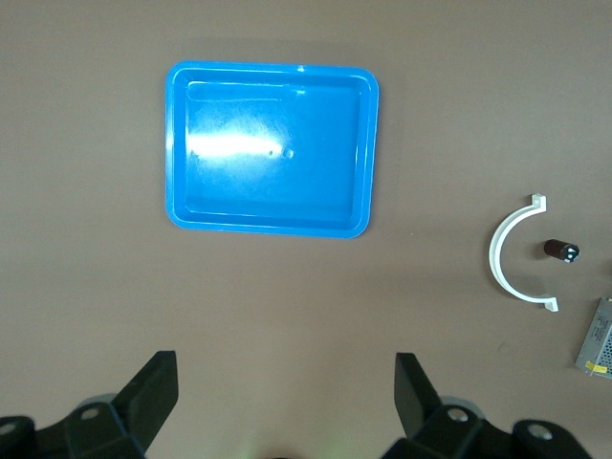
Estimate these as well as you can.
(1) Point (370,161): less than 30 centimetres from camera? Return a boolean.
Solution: false
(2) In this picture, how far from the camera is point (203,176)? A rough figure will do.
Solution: I'd say 62 centimetres.
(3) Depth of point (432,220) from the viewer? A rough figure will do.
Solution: It's about 62 centimetres away.
